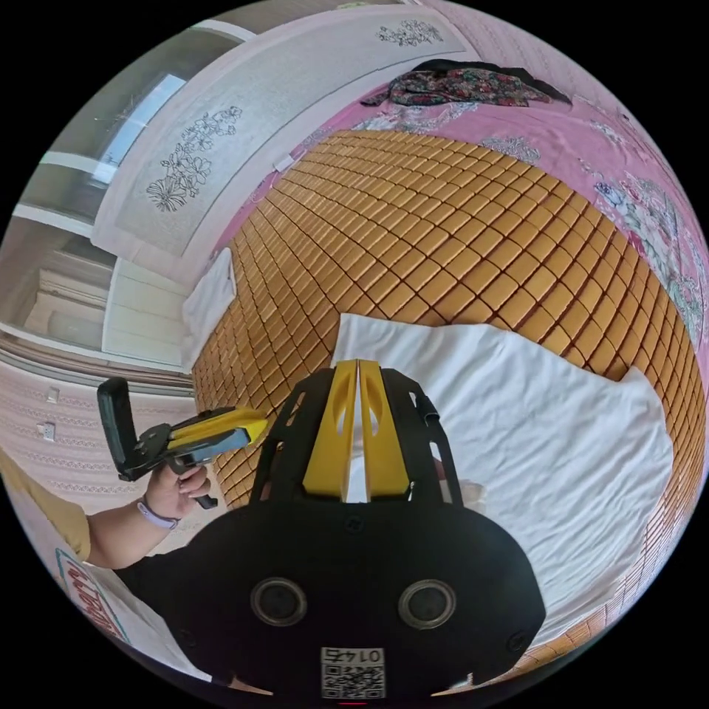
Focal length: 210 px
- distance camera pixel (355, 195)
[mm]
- It's 295 millimeters away.
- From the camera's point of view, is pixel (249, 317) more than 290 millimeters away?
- Yes
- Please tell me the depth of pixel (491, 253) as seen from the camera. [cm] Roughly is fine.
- I'd say 18 centimeters.
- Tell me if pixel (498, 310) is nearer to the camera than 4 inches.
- No
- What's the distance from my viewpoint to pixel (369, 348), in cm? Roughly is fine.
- Maybe 23 centimeters.
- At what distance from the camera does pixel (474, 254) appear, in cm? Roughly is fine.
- Roughly 19 centimeters.
